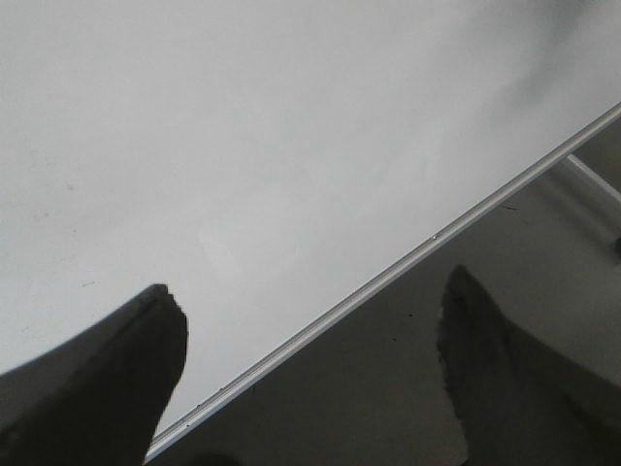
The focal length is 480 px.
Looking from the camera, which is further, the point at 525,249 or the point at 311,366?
the point at 525,249

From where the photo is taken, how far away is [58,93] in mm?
273

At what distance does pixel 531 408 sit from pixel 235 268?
31.8 centimetres

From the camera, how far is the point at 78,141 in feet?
0.94

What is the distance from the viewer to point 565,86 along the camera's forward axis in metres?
0.45

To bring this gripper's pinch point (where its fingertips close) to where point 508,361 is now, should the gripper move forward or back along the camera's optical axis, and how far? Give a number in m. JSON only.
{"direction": "back", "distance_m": 0.034}

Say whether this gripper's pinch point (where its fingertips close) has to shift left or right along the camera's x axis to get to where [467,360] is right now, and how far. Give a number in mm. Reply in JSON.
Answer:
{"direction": "right", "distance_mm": 33}

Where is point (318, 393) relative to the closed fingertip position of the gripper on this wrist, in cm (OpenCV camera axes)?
(1.5, 32.5, 83.9)

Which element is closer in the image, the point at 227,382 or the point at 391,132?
the point at 391,132

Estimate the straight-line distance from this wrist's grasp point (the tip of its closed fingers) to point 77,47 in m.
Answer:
0.24

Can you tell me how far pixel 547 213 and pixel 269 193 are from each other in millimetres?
966

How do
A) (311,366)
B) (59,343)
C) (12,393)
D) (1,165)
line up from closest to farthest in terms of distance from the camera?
(12,393) → (1,165) → (59,343) → (311,366)

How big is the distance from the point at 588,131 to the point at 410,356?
0.63 metres

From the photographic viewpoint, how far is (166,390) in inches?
4.23

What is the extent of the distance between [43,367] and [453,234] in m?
0.42

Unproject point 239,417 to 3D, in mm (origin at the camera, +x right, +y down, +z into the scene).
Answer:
(-140, 397, 937)

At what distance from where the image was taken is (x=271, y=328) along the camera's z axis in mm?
422

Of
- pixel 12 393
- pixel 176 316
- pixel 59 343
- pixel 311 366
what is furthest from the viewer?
pixel 311 366

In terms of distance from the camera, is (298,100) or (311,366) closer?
(298,100)

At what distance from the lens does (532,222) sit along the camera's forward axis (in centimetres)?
112.2

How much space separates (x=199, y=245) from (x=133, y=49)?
5.54 inches

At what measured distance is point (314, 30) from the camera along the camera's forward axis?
32.8cm

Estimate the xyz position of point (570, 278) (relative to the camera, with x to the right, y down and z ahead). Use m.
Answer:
(0.564, 0.141, 1.052)

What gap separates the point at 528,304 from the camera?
1.03 m

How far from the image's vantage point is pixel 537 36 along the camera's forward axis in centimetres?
41.1

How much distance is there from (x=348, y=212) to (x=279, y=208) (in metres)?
0.07

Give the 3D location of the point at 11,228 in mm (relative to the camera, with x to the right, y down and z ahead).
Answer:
(-179, 9, 288)
